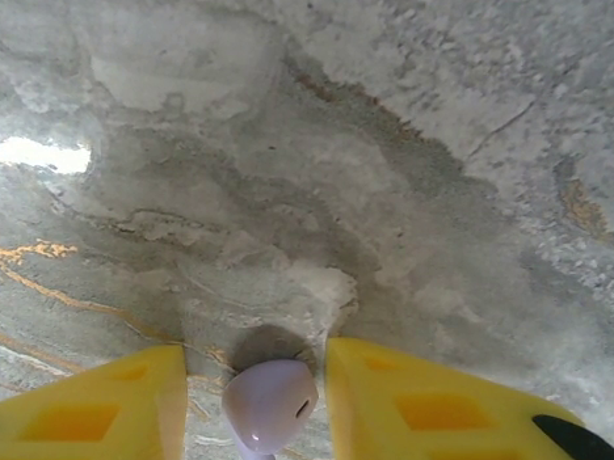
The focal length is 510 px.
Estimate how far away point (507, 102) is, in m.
0.067
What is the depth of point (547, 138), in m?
0.069
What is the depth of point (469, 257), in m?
0.080
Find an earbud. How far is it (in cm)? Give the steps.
Position in the image: (269, 400)
Edge pixels: (232, 434), (316, 392)
Size in pixels = √((316 - 232)² + (434 - 392)²) = 94 px
Physical size ≈ 1.7 cm
Depth = focal length × physical size / size in pixels = 510 × 1.7 / 94 = 9.2 cm
